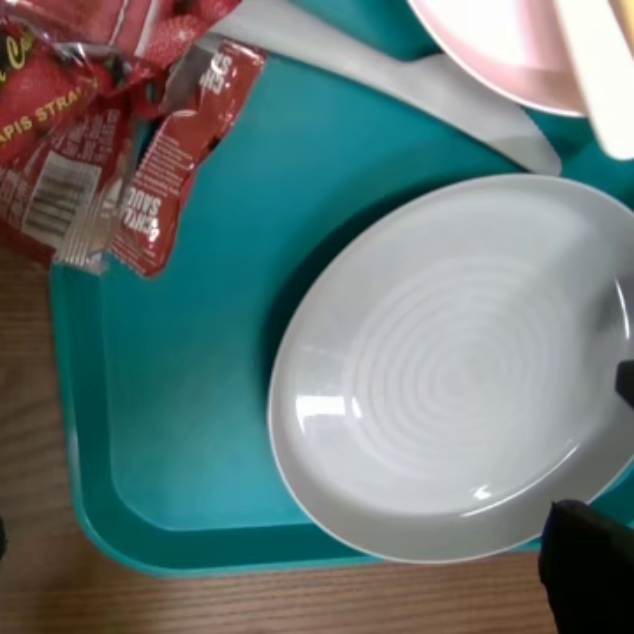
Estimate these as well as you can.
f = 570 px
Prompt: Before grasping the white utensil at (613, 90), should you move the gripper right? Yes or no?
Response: yes

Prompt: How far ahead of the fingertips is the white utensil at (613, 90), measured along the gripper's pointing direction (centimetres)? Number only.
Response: 13.8

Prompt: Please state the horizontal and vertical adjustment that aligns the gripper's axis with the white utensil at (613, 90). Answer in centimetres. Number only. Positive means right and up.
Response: (11.7, 5.7)

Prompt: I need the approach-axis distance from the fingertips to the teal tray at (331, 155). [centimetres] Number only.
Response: 15.4

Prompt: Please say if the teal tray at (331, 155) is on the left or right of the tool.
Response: right

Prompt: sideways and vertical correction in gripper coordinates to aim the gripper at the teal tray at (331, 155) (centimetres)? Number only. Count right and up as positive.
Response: (2.3, 3.1)

